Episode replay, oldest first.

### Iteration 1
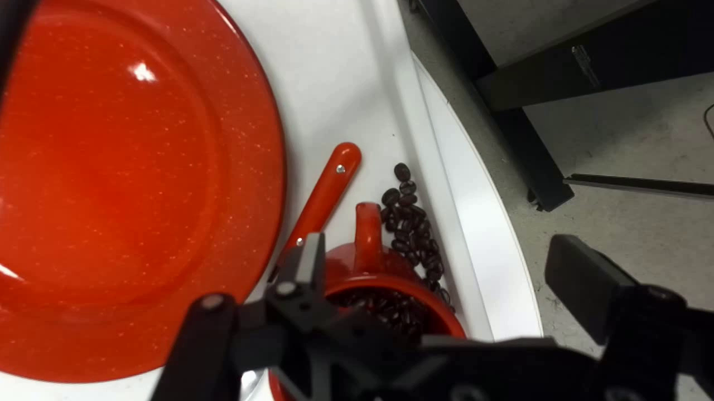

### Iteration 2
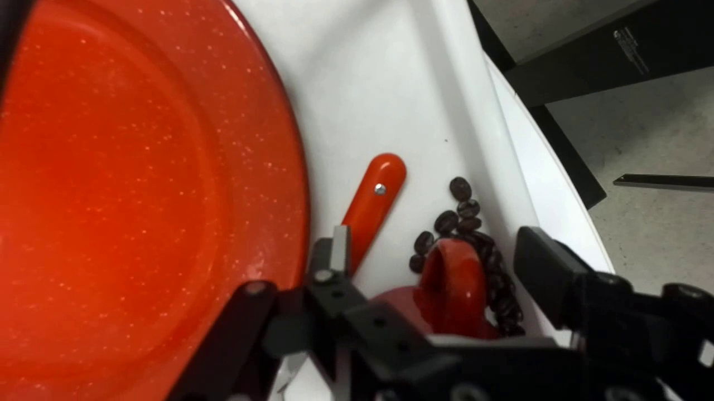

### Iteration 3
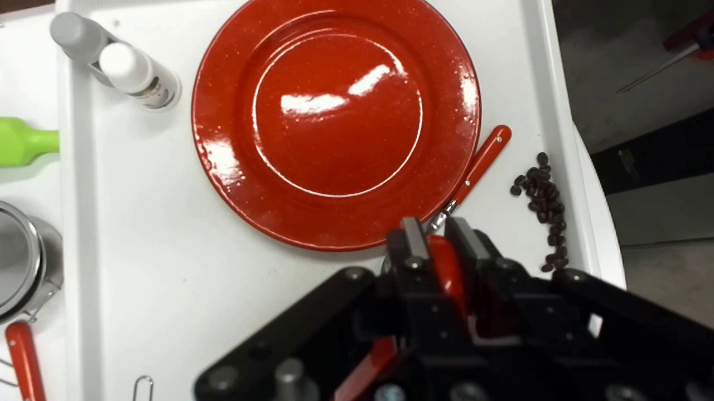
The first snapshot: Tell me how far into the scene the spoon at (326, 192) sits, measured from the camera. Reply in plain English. In camera coordinates, the spoon at (326, 192) has a depth of 0.241 metres.
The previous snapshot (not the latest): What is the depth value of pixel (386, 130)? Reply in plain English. The distance between the lens and pixel (386, 130) is 0.188 metres.
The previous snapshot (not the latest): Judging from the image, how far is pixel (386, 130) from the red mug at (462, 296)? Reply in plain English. The straight-line distance between pixel (386, 130) and the red mug at (462, 296) is 0.089 metres.
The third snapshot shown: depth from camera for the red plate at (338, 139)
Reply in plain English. The depth of the red plate at (338, 139) is 0.382 metres.
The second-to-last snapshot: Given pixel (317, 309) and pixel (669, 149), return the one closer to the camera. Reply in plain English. Of pixel (317, 309) and pixel (669, 149), the lower depth value goes to pixel (317, 309).
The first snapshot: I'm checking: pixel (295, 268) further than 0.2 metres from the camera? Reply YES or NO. NO
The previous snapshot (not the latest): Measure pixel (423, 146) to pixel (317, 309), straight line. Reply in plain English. Measured in 3D, the distance from pixel (423, 146) to pixel (317, 309) is 0.104 metres.
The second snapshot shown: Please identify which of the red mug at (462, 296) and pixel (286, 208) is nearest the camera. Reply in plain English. Measured from the camera, the closer of the red mug at (462, 296) and pixel (286, 208) is the red mug at (462, 296).
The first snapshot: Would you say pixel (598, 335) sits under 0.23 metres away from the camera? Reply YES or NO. YES
